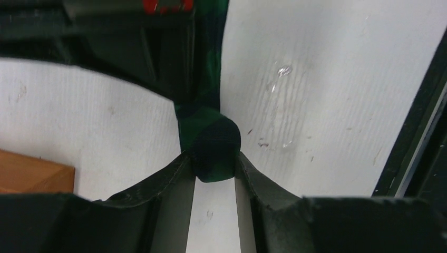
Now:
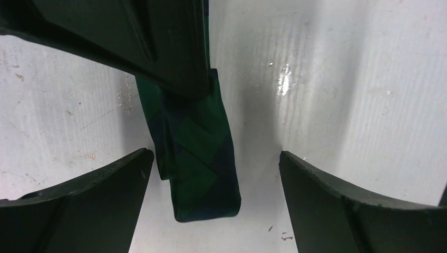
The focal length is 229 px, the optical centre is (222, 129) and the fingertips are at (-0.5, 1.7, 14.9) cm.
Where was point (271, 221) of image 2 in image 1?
[252, 125]
